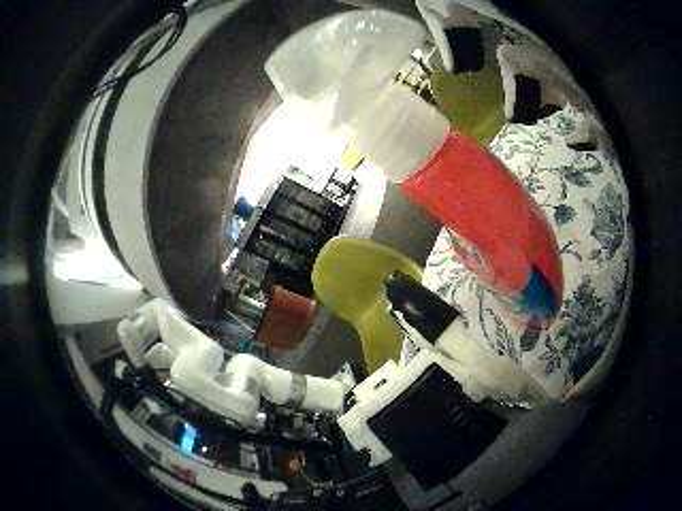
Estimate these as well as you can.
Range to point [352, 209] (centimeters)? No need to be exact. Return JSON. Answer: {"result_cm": 354}
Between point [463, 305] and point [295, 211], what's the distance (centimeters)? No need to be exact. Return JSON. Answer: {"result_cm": 369}
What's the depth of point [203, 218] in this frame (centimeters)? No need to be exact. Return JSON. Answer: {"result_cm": 207}
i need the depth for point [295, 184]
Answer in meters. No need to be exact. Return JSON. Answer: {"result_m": 3.42}
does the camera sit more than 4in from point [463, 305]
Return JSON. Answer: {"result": true}
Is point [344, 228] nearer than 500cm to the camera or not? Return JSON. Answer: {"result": true}
